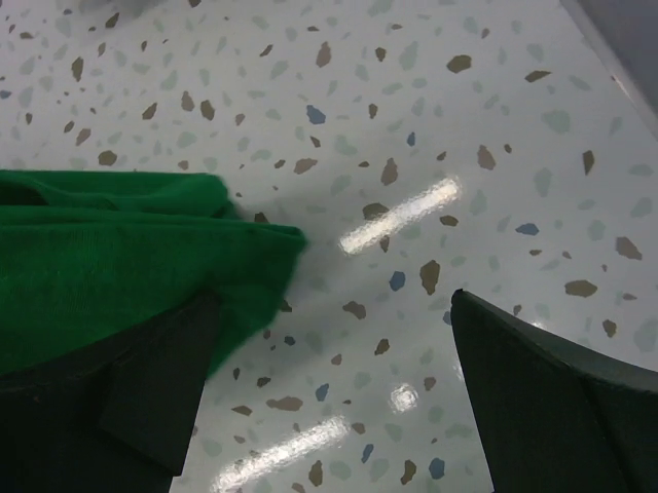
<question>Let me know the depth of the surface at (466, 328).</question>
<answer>13.2cm</answer>
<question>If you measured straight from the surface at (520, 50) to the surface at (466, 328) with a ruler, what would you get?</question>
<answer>27.4cm</answer>
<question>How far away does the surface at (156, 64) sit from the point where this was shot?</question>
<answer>38.2cm</answer>
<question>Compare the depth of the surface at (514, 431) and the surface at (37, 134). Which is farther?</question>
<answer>The surface at (37, 134)</answer>
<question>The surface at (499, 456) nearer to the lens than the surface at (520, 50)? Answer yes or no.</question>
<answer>Yes</answer>
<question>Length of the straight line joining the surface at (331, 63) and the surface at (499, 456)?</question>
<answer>32.5cm</answer>
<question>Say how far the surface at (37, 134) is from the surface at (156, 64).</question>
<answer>14.8cm</answer>
